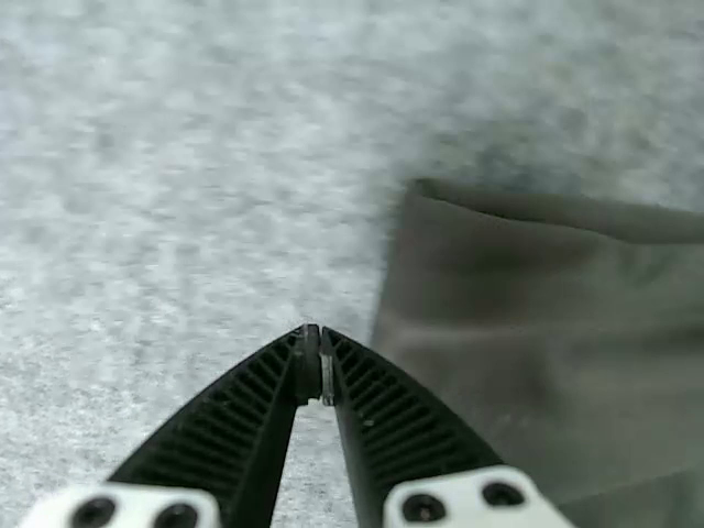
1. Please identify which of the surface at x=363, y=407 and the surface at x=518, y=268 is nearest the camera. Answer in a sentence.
Depth-wise, of the surface at x=363, y=407 and the surface at x=518, y=268, the nearer is the surface at x=363, y=407.
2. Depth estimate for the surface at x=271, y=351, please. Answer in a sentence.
Looking through the camera, the surface at x=271, y=351 is about 0.117 m away.
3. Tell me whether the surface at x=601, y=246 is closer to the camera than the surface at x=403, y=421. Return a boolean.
False
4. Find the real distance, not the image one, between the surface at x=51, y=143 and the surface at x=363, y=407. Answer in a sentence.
As the crow flies, the surface at x=51, y=143 to the surface at x=363, y=407 is 0.098 m.
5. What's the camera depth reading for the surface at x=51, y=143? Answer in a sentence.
The estimated depth of the surface at x=51, y=143 from the camera is 0.123 m.
